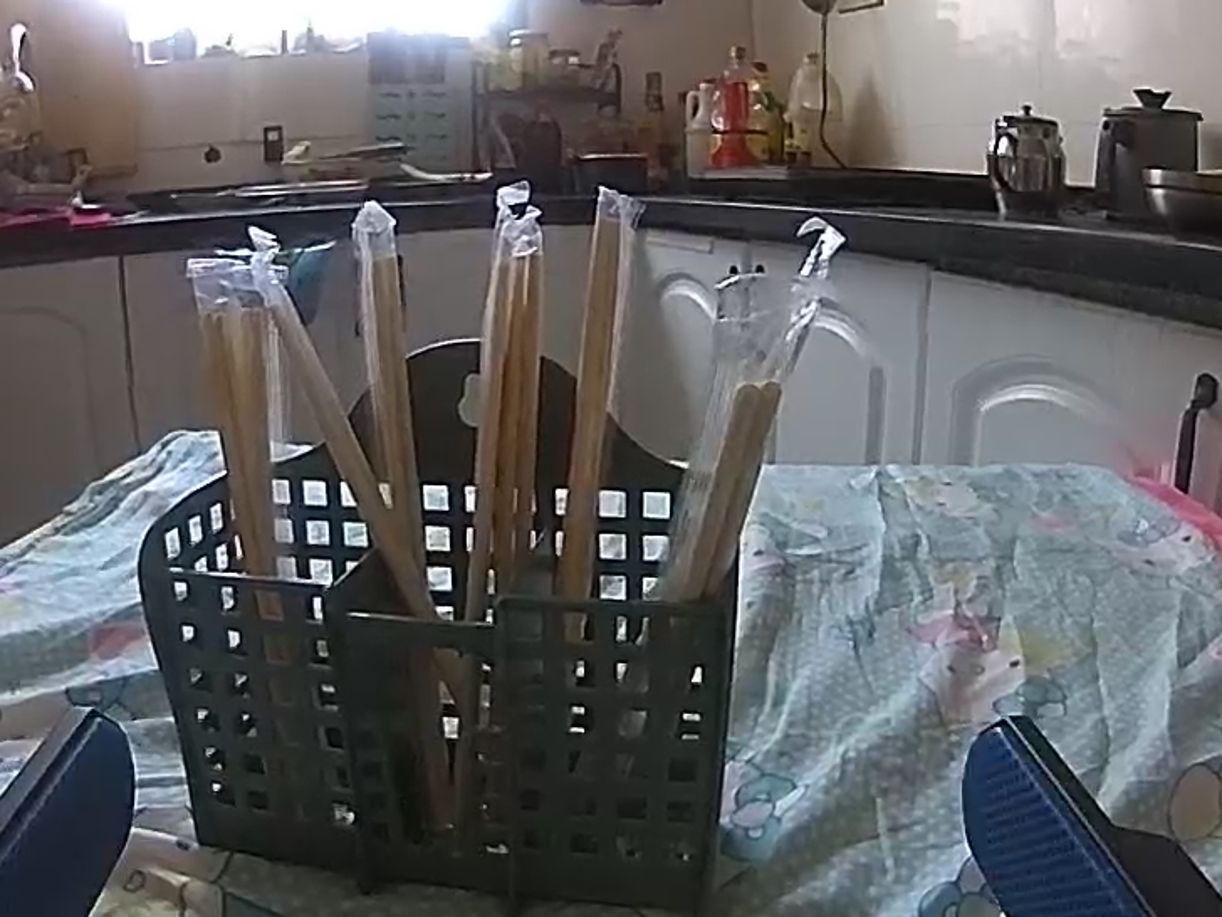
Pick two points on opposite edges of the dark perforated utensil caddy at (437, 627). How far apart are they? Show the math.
Physical size: about 17.5 cm
Opposite edges: (408, 878), (471, 341)
Size in pixels = sqrt((471 - 408)^2 + (878 - 341)^2) = 541 px
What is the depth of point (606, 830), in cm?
28.7
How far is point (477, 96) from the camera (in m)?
2.109
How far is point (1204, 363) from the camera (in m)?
0.647
